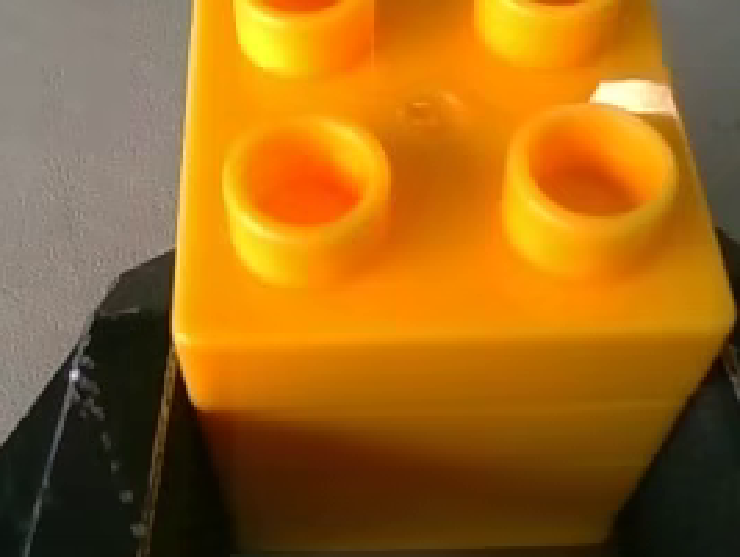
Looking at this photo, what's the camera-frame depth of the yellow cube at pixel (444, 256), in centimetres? 6.8 cm
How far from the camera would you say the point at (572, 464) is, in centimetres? 8.0 cm
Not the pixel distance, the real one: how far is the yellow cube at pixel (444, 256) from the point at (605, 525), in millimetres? 31 mm
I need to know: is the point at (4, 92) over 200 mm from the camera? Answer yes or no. no
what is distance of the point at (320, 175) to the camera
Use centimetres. 7.0 cm
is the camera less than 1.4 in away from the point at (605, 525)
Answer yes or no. no
